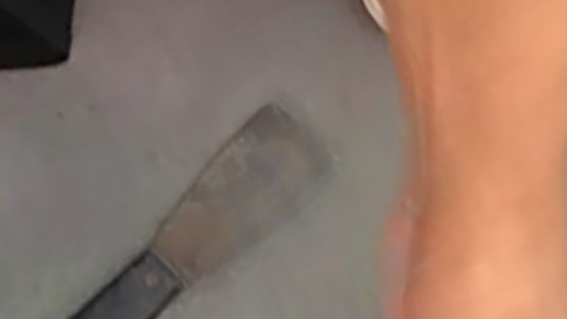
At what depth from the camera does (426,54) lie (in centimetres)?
28.7

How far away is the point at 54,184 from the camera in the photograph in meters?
0.524

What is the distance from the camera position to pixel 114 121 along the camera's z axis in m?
0.530

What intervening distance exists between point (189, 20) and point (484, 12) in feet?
0.957

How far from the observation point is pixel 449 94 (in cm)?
28.2

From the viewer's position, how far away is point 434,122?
286mm

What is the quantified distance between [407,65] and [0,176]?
0.300m

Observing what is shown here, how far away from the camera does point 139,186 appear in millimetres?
522

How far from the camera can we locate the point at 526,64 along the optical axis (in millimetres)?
266

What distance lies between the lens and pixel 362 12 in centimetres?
53.9

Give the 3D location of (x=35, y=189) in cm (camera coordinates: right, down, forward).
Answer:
(-13.2, 1.6, 52.3)

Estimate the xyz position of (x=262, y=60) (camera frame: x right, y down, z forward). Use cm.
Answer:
(-1.1, -5.3, 53.4)

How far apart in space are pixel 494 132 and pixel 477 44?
0.025 meters

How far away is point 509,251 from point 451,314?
2.3 cm

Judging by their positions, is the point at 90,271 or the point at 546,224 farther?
the point at 90,271

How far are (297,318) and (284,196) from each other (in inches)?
2.51

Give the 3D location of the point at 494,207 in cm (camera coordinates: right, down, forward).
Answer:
(5.8, 1.3, 27.2)

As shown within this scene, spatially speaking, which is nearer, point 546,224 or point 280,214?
point 546,224

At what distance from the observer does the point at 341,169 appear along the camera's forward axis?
520 millimetres

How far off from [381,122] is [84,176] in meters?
0.160

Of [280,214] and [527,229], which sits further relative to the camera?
[280,214]
